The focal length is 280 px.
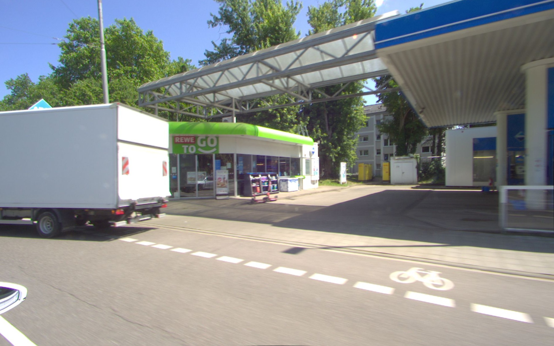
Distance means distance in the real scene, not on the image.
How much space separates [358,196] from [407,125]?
20.3 m

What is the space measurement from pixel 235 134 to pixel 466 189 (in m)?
18.0

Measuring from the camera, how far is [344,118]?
97.5ft

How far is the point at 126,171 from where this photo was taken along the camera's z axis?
285 inches

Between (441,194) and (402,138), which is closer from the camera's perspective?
(441,194)

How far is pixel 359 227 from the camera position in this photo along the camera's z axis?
790 cm

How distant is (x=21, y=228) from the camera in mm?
8834

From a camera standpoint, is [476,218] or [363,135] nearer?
[476,218]

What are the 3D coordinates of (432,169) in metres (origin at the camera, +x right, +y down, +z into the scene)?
(15.93, -0.83, 28.99)

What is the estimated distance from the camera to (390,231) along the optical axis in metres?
7.39

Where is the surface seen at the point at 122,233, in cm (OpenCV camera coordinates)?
(-438, 152, 802)

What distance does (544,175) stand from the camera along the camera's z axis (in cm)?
897

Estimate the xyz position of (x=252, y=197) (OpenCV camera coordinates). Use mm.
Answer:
(-1392, 1048, 16156)

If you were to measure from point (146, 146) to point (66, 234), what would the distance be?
3.22 meters

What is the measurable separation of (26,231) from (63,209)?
1753 mm

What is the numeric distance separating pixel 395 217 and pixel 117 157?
8.36 m

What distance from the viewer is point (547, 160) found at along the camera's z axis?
8.96m

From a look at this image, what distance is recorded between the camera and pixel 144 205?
8.21m

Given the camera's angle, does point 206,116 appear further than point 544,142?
Yes

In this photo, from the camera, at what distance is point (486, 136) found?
21.2 meters

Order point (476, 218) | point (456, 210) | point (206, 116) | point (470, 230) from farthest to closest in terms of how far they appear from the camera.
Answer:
point (206, 116)
point (456, 210)
point (476, 218)
point (470, 230)

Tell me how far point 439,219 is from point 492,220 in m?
1.42

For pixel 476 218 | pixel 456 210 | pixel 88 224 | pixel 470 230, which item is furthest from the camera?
pixel 456 210
